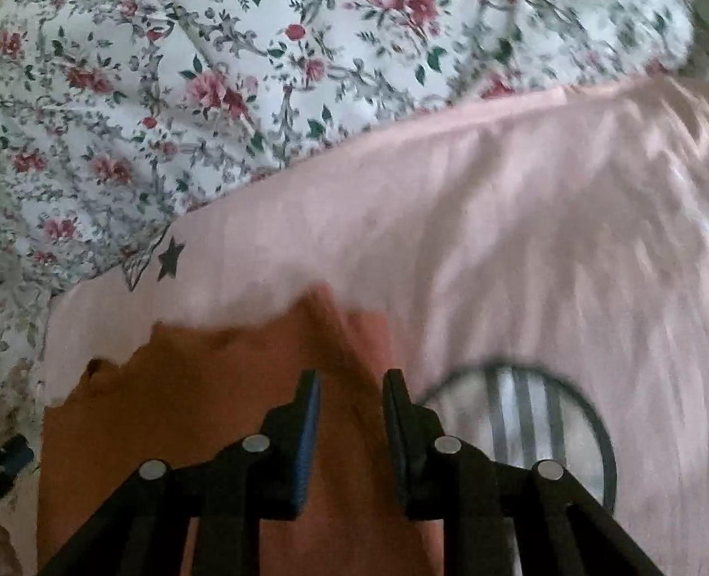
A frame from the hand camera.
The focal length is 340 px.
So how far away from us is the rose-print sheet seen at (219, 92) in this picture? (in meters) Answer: Close to 0.192 meters.
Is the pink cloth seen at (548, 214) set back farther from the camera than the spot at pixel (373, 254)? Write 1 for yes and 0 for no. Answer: 0
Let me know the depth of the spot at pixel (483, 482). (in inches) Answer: I'd say 2.5 inches.
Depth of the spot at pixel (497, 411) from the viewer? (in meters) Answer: It's roughly 0.122 meters from the lens.
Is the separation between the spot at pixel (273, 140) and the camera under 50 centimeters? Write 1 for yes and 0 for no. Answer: 1
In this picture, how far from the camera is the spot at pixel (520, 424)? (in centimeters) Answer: Roughly 11.5 centimeters from the viewpoint.
